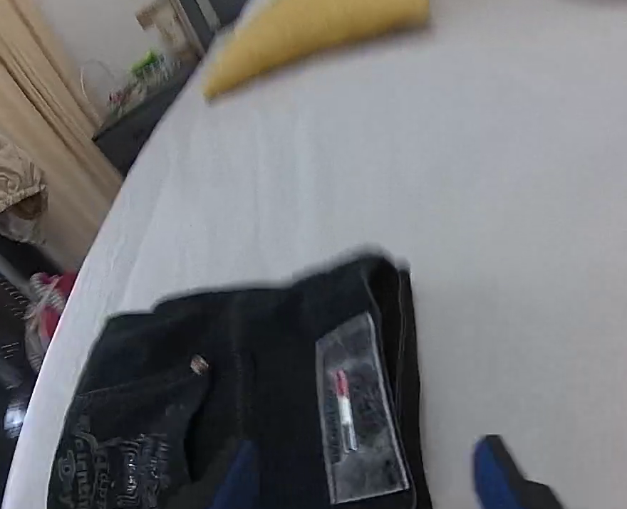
Point to the white bed sheet, then give the depth in cm.
column 610, row 263, 21 centimetres
